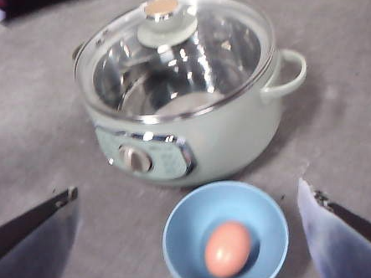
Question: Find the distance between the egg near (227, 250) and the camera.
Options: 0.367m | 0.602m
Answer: 0.367m

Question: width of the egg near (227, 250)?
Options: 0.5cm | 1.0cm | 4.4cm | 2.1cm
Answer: 4.4cm

